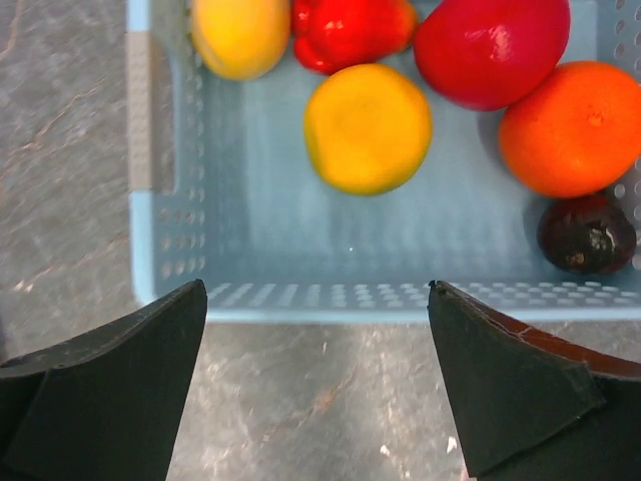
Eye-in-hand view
fingertips to the yellow fruit at (368,119) along approach axis (m) = 0.106
L/R of the yellow fruit at (368,119) w.r.t. gripper = right
gripper tip distance to the dark purple fruit at (586,235) (m) = 0.177
the orange fruit at (568,137) forward distance from tips along the approach axis (m) = 0.097
